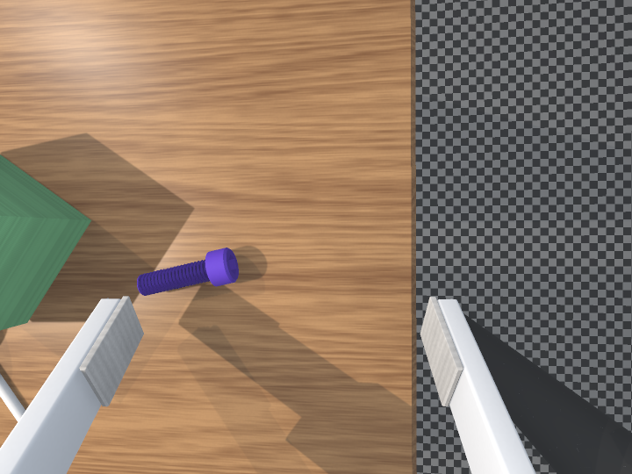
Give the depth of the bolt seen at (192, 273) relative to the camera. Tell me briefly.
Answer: About 122 mm.
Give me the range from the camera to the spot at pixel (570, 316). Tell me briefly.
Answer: It's 954 mm away.
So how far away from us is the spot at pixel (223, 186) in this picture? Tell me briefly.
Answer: Depth: 131 mm.
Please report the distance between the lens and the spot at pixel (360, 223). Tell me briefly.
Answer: Close to 126 mm.
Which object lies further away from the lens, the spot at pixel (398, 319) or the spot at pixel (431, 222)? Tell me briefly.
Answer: Probably the spot at pixel (431, 222).
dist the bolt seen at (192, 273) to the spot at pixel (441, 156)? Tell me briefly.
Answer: Best guess: 970 mm.
